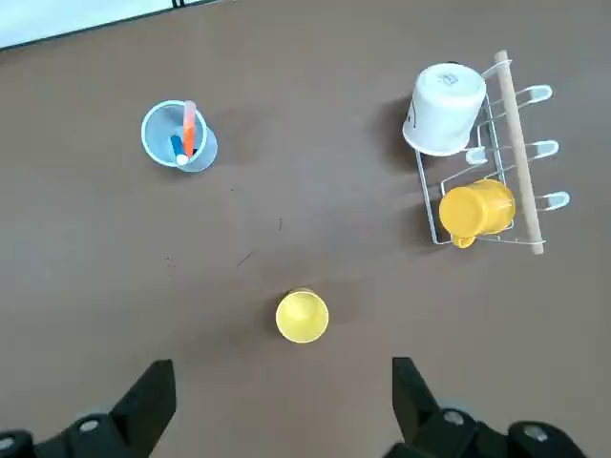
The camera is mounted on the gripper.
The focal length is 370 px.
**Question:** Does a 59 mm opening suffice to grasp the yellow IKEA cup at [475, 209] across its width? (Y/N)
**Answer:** N

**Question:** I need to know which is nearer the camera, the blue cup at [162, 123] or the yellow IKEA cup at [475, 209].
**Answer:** the yellow IKEA cup

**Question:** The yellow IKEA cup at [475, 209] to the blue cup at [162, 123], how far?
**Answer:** 44.3 cm

